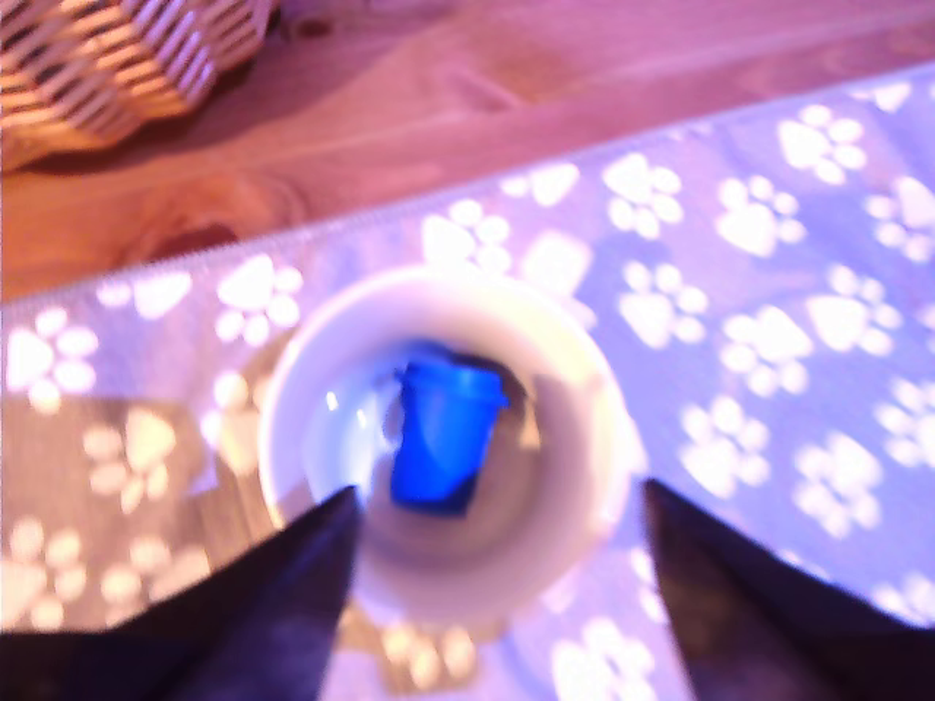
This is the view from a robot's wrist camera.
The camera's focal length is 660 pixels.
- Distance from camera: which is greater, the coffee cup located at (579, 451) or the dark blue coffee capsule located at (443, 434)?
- the dark blue coffee capsule
